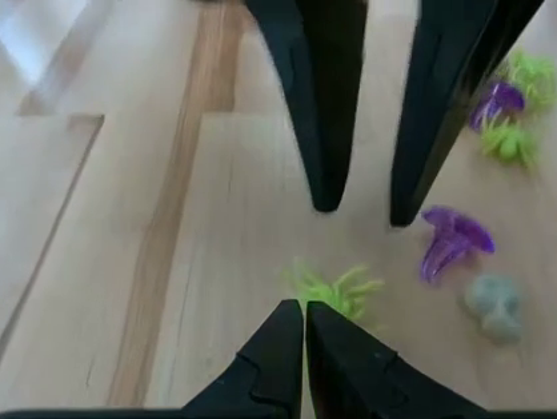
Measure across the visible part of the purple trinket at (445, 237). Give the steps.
Real span ≈ 1.9 cm
Edge pixels: (430, 207), (457, 259)
Span in pixels = √((457 - 430)² + (259 - 207)²) = 59 px
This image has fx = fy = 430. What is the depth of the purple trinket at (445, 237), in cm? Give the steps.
Distance = focal length × real span / span in pixels = 430 × 1.9 / 59 = 13.8 cm
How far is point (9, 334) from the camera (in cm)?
12.5
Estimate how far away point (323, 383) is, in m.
0.09
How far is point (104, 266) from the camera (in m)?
0.14
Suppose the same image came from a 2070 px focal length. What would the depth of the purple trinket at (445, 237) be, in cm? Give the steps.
Distance = focal length × real span / span in pixels = 2070 × 1.9 / 59 = 66.7 cm
